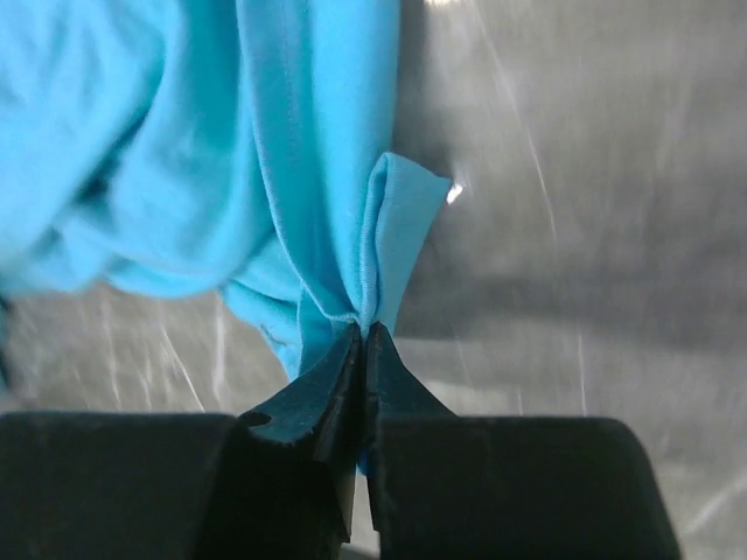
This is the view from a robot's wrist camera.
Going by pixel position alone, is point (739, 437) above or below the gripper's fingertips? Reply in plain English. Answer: Point (739, 437) appears below the gripper's fingertips in the picture.
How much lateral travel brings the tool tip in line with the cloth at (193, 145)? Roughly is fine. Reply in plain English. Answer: That's 6 cm left.
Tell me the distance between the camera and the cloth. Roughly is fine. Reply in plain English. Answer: Roughly 17 cm.
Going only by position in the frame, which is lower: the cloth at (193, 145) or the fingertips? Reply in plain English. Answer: The fingertips are lower in the frame.
